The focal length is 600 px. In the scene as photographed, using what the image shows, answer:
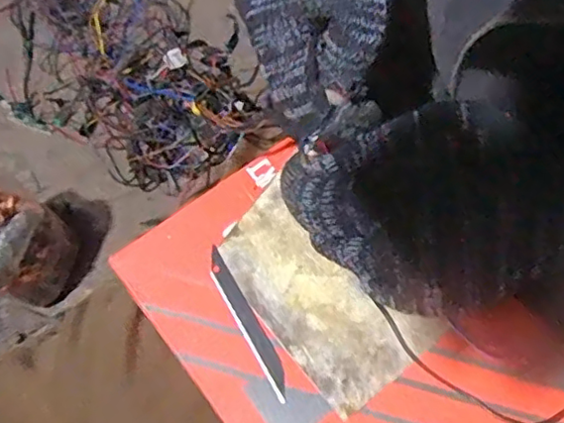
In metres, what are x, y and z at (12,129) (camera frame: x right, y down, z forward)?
(-0.360, -0.110, 0.812)

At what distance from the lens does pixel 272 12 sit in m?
0.249

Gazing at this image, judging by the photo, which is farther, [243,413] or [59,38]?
[59,38]

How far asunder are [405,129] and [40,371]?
0.866 feet

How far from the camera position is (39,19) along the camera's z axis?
0.833 metres

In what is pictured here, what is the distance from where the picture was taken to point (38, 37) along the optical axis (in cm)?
83.2

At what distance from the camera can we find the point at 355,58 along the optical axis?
25.4 centimetres

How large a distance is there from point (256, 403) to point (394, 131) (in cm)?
14.0

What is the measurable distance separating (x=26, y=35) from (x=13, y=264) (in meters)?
0.370

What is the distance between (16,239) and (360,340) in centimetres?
45.1

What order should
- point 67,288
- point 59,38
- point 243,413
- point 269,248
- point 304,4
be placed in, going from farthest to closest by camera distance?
point 59,38 > point 67,288 > point 269,248 > point 243,413 > point 304,4

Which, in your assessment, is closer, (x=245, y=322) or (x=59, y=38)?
(x=245, y=322)

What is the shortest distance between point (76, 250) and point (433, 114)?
60.3 centimetres

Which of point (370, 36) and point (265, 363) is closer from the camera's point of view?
point (370, 36)

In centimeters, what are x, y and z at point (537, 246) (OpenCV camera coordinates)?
(9.8, 1.3, 23.0)

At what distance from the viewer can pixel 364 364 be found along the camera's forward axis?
0.286 m

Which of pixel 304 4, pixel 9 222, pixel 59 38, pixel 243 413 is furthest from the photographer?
pixel 59 38

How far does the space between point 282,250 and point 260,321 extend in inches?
1.50

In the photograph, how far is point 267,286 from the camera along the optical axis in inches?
11.76

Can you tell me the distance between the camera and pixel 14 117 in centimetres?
81.5

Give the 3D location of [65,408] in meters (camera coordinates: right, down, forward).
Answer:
(-0.124, 0.113, 0.344)

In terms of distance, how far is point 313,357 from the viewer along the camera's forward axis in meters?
0.287

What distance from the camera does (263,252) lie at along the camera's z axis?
1.000 feet
